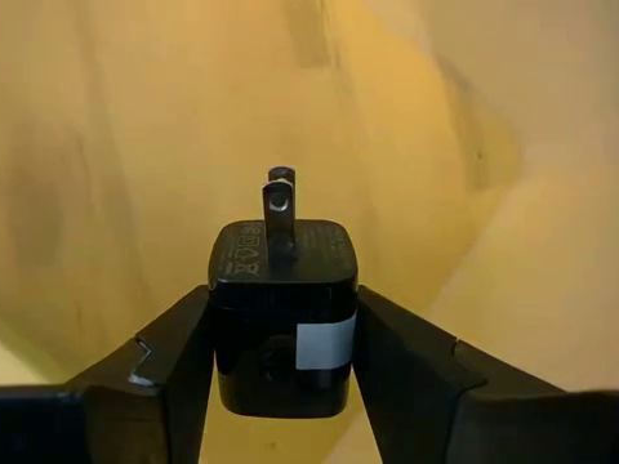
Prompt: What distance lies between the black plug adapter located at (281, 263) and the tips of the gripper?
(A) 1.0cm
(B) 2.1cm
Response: (B)

